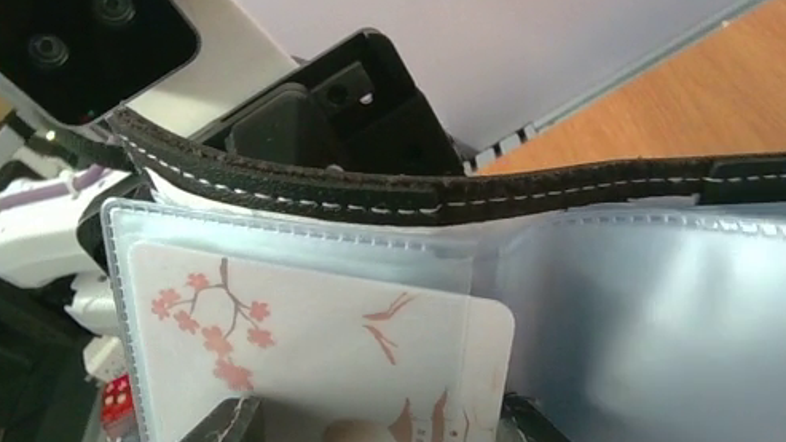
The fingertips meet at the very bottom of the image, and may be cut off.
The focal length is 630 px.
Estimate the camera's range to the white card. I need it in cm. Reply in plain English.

Maybe 9.0 cm.

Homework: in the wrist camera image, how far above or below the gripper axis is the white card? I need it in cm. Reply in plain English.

1.1 cm up relative to the gripper axis.

